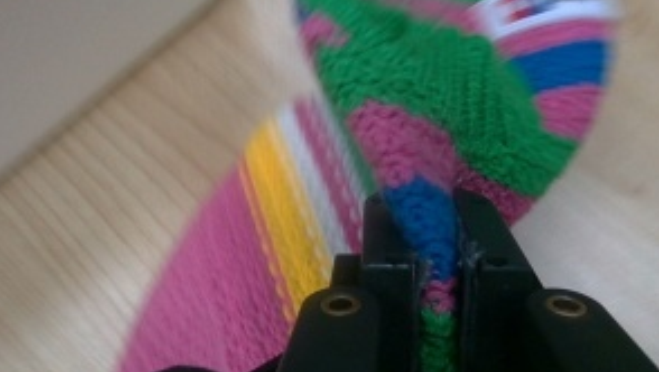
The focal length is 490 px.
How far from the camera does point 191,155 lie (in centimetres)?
19.2

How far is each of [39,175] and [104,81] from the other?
1.70 inches

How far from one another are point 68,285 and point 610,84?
22.3cm

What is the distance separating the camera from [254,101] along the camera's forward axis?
0.197 m

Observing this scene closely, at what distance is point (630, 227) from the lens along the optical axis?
176 millimetres

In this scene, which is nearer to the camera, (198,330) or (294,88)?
(198,330)

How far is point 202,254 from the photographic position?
17.3 cm

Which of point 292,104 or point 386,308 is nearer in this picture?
point 386,308

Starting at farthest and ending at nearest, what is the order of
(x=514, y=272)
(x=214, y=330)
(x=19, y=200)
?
1. (x=19, y=200)
2. (x=214, y=330)
3. (x=514, y=272)

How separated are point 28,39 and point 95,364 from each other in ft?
0.430

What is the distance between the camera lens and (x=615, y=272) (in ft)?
0.566

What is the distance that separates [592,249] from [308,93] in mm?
126

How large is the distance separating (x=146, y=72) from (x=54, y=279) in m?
0.085

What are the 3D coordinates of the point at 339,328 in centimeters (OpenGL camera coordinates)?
(0.2, -2.0, -6.6)

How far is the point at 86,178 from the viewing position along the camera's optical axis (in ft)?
0.627

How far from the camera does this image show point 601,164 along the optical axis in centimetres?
18.3

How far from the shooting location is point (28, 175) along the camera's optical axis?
193 millimetres

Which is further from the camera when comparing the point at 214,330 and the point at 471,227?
the point at 214,330

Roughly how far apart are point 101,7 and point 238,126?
0.254ft

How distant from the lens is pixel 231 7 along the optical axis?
0.208 m

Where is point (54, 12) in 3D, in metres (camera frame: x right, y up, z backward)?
(-0.110, 0.070, -0.211)

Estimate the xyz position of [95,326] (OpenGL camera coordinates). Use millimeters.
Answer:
(-82, -50, -177)

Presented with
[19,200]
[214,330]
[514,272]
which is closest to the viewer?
[514,272]
